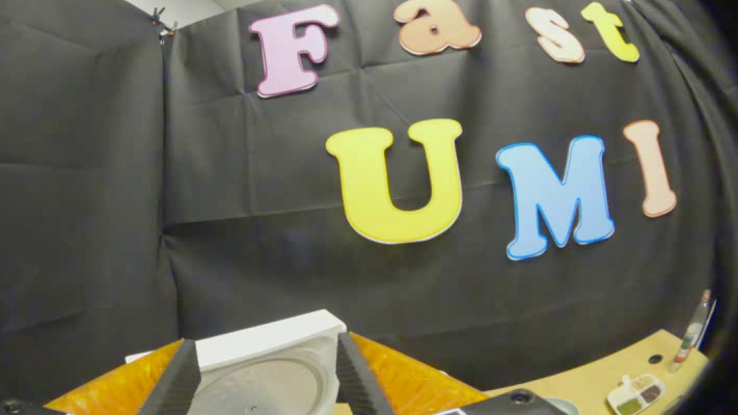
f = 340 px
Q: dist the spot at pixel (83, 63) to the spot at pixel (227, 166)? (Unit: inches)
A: That's roughly 24.0 in.
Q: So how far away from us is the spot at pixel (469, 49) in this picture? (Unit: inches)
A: That's 33.9 in.
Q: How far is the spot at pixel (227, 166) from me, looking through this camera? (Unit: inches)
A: 36.8 in or so.
